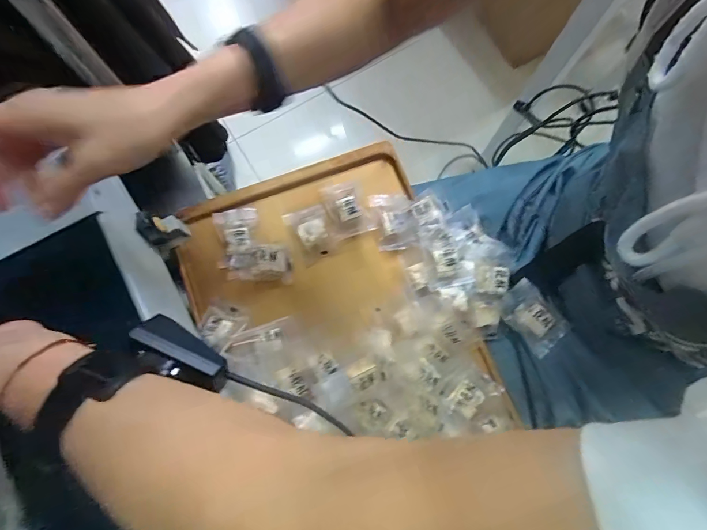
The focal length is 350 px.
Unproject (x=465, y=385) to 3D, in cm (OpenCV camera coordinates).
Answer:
(12.7, 13.7, 39.8)

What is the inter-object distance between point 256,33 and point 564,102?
51.8cm

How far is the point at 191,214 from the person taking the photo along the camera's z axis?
452 millimetres

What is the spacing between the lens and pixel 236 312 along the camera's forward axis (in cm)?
42.3

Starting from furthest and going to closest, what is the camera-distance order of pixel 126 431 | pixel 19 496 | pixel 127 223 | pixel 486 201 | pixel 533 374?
pixel 486 201 → pixel 533 374 → pixel 127 223 → pixel 19 496 → pixel 126 431

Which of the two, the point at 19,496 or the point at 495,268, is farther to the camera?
the point at 495,268

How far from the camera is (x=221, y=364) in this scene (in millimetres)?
238

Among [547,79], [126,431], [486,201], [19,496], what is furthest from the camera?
[547,79]

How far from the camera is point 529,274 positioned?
41.0cm

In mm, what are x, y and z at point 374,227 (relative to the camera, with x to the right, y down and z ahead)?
(27, -48, 447)

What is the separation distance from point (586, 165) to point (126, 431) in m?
0.491

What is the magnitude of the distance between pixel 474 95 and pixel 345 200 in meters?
0.334

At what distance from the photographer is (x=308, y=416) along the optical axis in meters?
0.373

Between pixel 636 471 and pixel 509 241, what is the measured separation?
37.4cm

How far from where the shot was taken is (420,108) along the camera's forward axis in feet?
1.941

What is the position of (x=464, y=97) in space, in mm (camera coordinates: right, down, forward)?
(188, -284, 595)

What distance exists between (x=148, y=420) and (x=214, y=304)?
0.265 meters

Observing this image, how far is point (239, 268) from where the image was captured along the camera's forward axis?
0.421m

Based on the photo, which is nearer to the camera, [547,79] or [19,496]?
[19,496]

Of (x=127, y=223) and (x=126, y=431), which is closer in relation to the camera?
(x=126, y=431)

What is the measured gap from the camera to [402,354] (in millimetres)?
389

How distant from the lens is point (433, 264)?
42.7 cm

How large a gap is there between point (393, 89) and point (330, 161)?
6.97 inches
